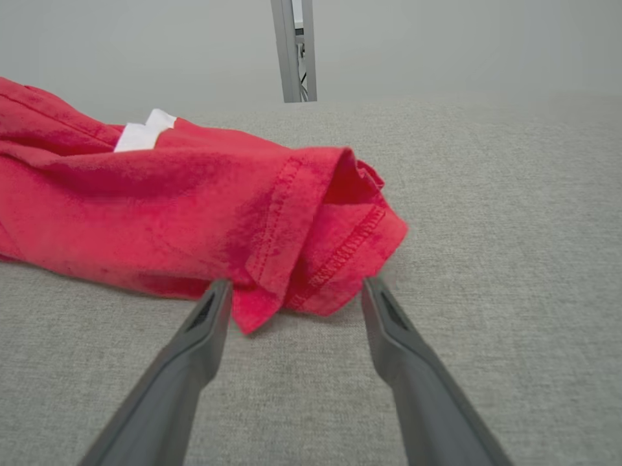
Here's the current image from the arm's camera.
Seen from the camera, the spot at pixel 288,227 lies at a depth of 12.1 centimeters.
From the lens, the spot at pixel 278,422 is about 11.4 centimeters away.
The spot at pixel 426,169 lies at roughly 22.8 centimeters from the camera.
